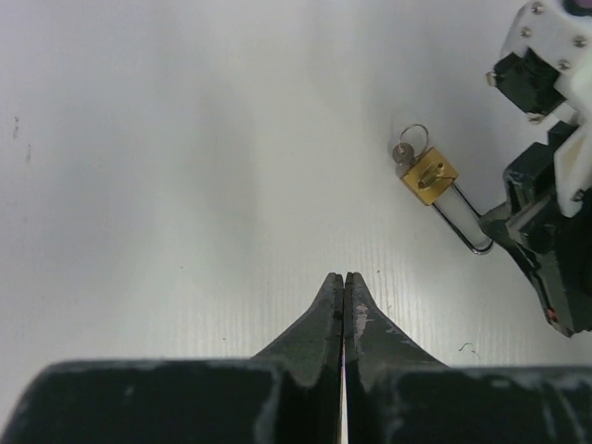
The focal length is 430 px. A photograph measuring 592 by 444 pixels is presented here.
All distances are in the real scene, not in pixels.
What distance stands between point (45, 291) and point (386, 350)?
24.9 cm

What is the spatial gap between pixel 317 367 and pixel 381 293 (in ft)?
0.696

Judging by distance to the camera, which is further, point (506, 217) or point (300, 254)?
point (300, 254)

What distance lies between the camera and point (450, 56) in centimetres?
28.2

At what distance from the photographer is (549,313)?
0.197m

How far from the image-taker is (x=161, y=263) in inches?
10.72

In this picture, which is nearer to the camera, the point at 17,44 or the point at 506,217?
the point at 506,217

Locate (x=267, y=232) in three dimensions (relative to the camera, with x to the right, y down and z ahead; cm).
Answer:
(-1.7, 0.7, 27.5)

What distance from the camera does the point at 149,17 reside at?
27.2 centimetres

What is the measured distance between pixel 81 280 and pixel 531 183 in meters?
0.250

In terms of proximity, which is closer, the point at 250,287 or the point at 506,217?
the point at 506,217

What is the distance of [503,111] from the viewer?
0.929 feet

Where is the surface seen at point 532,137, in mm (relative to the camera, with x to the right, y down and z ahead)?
(167, -60, 284)

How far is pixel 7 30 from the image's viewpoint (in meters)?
0.269

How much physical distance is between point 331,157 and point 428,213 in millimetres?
75

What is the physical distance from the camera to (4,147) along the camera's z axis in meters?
0.268

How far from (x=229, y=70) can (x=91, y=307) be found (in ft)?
0.544

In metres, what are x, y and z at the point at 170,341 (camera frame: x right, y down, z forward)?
(-0.076, 0.073, 0.273)

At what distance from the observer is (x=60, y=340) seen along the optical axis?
270mm

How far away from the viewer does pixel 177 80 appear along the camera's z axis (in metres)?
0.273

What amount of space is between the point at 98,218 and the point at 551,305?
0.831 feet
